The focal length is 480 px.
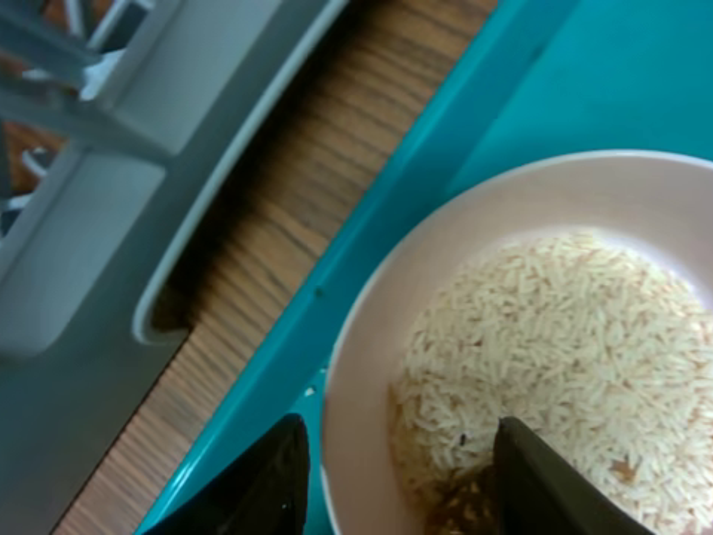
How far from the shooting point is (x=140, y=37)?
3.61 inches

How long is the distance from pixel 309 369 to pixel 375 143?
0.07 meters

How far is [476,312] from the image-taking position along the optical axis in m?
0.12

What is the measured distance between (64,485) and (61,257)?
0.315 feet

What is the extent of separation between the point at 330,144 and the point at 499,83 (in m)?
0.05

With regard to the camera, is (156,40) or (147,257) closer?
(156,40)

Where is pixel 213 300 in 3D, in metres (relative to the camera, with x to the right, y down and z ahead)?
(-0.046, 0.011, 0.163)

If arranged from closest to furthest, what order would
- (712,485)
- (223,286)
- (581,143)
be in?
(712,485) → (581,143) → (223,286)

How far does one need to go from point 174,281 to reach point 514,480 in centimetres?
12.7

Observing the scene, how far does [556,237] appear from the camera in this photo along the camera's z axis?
0.12 metres

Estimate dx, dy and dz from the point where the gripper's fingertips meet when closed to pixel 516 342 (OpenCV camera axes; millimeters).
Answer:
(34, -15, 29)

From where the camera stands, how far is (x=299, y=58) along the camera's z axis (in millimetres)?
114

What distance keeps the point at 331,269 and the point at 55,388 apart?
73 millimetres

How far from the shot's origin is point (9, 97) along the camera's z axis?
0.07 m

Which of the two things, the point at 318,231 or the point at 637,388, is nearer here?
the point at 637,388

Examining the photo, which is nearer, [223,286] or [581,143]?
[581,143]

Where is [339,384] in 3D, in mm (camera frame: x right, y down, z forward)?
(-4, 26, 109)

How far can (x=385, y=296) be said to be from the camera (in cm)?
10.9

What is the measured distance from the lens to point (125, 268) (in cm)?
11.5

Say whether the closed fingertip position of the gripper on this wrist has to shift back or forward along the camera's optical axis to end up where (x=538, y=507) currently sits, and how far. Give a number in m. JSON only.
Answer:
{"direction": "back", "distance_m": 0.029}

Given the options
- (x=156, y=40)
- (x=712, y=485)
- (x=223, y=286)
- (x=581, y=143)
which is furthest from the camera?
(x=223, y=286)

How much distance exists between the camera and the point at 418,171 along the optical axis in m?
0.14

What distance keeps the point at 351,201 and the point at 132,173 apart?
6.6 cm

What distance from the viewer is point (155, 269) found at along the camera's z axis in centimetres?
12.4

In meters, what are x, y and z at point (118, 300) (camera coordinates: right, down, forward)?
(-0.057, 0.008, 0.121)

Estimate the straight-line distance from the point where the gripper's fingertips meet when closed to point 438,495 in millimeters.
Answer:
39

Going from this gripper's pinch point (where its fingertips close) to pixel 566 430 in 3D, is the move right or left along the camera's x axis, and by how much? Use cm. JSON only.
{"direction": "right", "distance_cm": 4.6}
